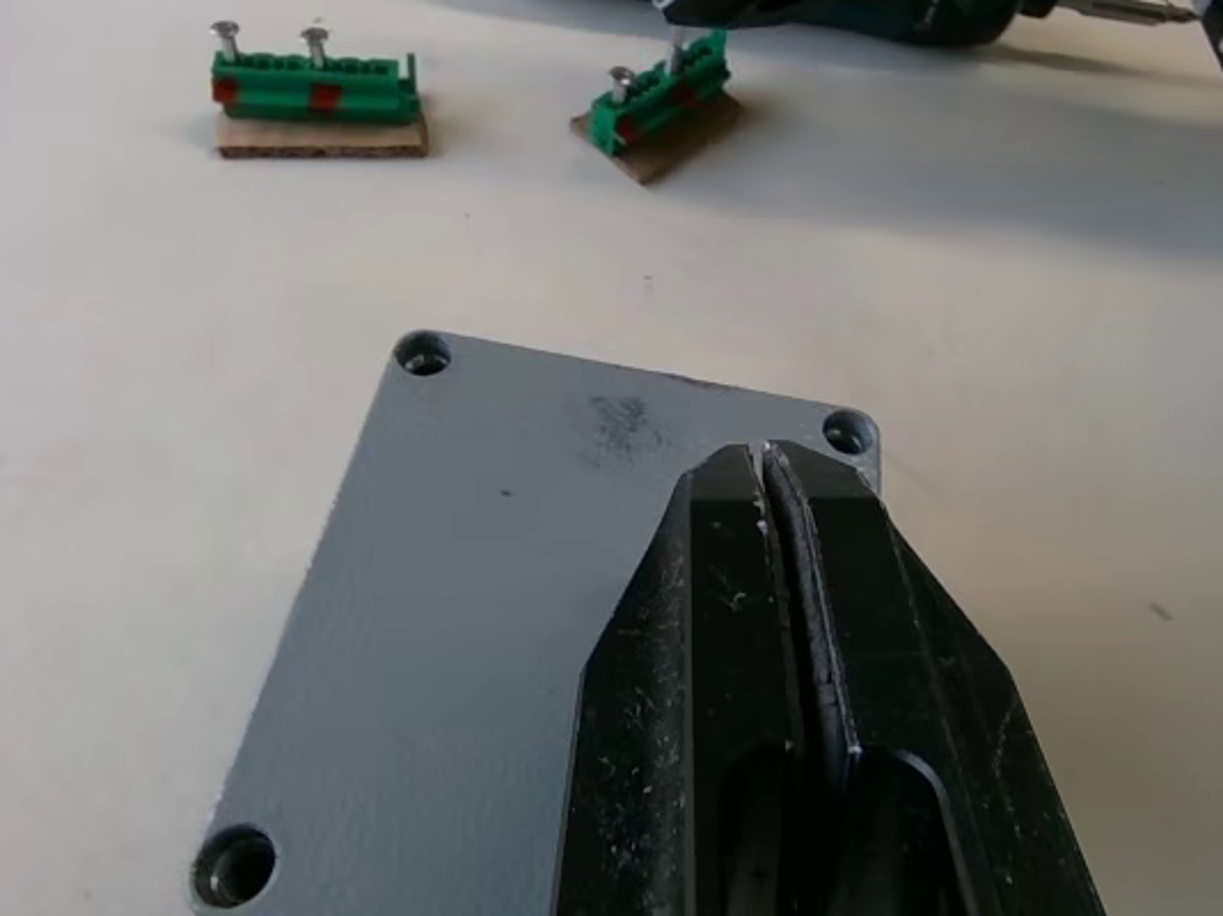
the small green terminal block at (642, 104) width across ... 1.5 cm
